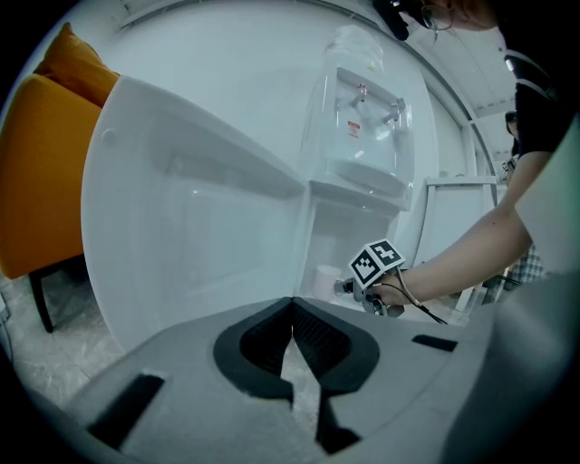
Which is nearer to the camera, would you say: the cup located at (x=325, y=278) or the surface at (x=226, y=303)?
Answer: surface at (x=226, y=303)
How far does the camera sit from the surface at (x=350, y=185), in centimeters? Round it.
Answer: 26
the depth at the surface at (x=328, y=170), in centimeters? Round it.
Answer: 25
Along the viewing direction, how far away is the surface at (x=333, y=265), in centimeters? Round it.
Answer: 46
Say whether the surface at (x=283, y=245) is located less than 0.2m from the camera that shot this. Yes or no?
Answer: no
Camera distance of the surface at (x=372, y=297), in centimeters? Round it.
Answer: 23
